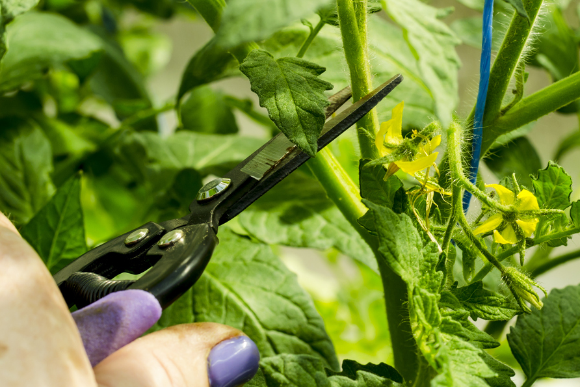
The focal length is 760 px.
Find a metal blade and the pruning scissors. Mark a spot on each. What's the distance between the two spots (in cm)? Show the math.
Metal blade: at (292, 155), depth ~ 22.2 cm
Pruning scissors: at (203, 220), depth ~ 22.6 cm
Offset across the image ~ 3.3 cm
Depth offset = 22.6 - 22.2 = 0.4 cm
Distance = sqrt(offset across the image**2 + depth offset**2) = sqrt(3.3**2 + 0.4**2) = 3.3 cm
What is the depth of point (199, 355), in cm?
19.7
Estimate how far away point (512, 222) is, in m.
0.207
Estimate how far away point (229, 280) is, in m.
0.277
